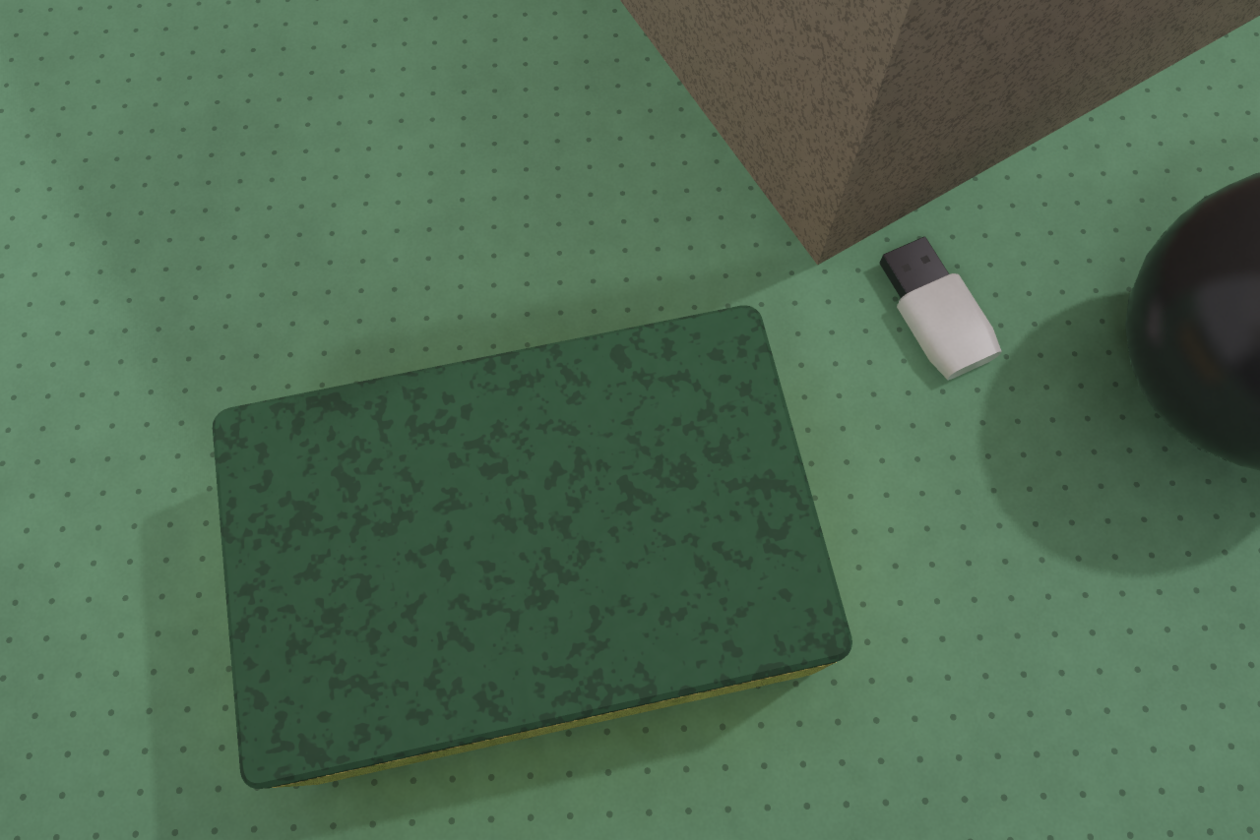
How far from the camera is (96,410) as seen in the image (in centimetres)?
23.9

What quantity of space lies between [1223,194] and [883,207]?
0.070 m

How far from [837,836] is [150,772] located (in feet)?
0.476

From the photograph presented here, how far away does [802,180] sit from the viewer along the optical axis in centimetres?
23.2

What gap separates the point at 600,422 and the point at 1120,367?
0.130 metres

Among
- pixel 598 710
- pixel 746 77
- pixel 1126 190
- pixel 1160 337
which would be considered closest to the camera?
pixel 598 710

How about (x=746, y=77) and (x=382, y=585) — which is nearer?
(x=382, y=585)

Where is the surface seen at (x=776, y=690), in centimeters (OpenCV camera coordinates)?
(3.2, 5.9, 21.6)

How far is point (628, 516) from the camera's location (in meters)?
0.192

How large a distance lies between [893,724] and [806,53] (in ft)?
0.462

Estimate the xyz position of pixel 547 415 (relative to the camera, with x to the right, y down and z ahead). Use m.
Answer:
(-0.016, -0.001, 0.199)

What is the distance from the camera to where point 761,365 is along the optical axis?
20.2 cm

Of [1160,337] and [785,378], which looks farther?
[785,378]

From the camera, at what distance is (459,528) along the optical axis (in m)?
0.192

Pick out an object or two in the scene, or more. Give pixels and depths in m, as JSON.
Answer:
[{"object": "sponge", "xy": [517, 548], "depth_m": 0.191}]

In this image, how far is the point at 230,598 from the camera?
0.618 ft

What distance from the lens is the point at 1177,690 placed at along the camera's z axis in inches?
8.46

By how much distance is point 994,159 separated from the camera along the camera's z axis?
25.4 centimetres
